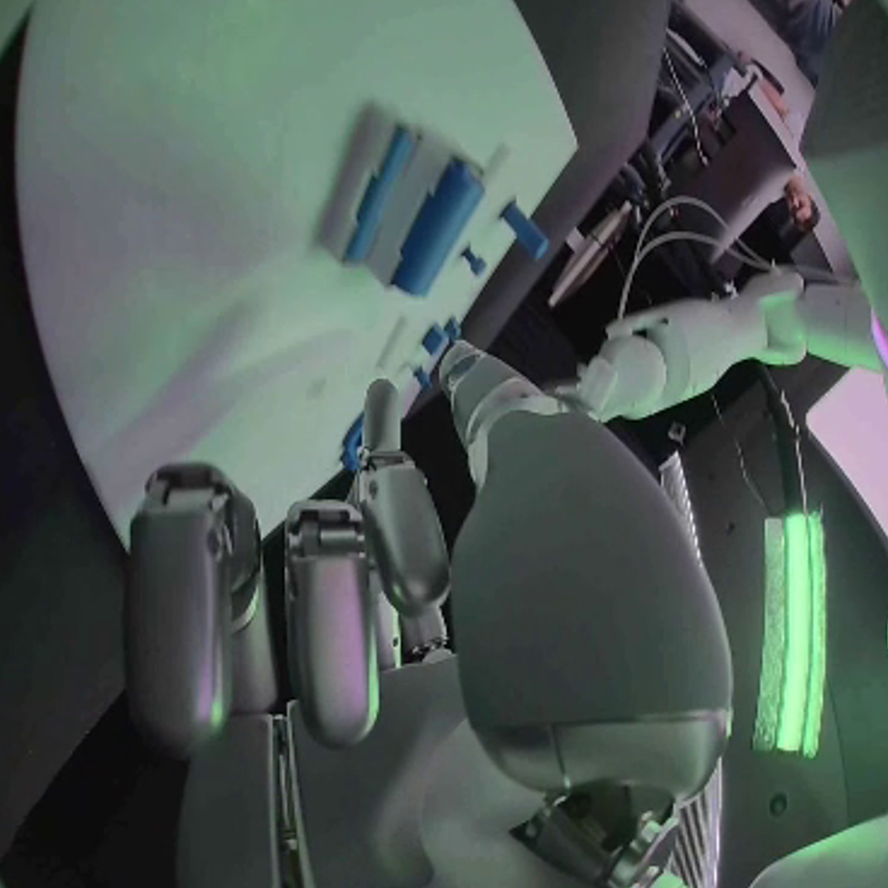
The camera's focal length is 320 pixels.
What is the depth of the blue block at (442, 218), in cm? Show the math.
Real span: about 5.9 cm
Endpoints: (403, 288), (471, 168)
Span in pixels = sqrt((471 - 403)^2 + (288 - 168)^2) = 138 px
Depth = focal length * real span / span in pixels = 320 * 5.9 / 138 = 13.7 cm
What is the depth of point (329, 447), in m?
0.32
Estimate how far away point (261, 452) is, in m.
0.20
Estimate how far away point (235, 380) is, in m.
0.13
